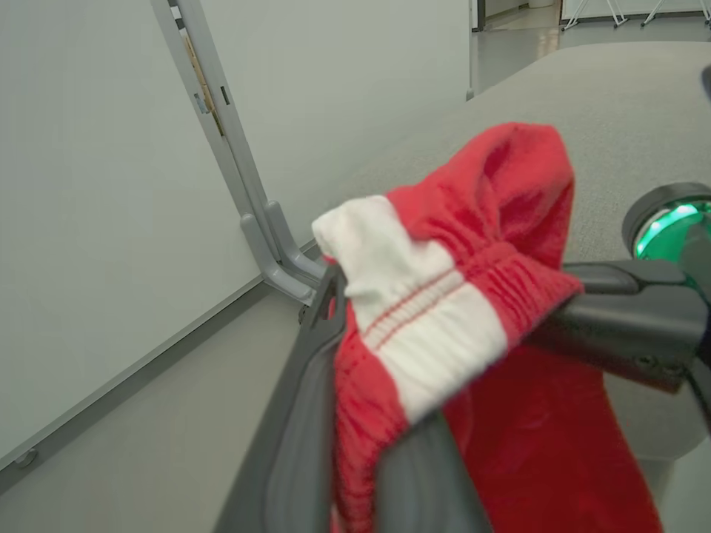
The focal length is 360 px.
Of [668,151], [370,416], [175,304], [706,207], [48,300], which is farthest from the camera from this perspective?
[175,304]

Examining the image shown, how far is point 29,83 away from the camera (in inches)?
18.56

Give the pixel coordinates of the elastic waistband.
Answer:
[430, 325]

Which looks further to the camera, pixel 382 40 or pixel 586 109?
pixel 382 40

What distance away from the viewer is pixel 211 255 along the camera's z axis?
2.509ft

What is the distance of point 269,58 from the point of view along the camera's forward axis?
72.2 cm

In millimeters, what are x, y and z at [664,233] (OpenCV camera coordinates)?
(124, -13, 146)

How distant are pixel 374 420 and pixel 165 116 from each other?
2.339ft

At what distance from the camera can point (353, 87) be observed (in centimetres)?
90.4

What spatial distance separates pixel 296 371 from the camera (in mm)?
73

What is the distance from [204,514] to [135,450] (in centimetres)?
20.2

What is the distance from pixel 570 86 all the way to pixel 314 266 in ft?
2.095

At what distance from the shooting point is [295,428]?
0.200 feet

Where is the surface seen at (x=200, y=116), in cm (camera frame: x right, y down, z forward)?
(-29.3, -28.4, 66.2)

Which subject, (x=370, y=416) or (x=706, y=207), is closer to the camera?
(x=370, y=416)

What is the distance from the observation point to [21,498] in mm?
599

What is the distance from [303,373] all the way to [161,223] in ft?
2.310

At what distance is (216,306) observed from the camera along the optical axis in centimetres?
81.0
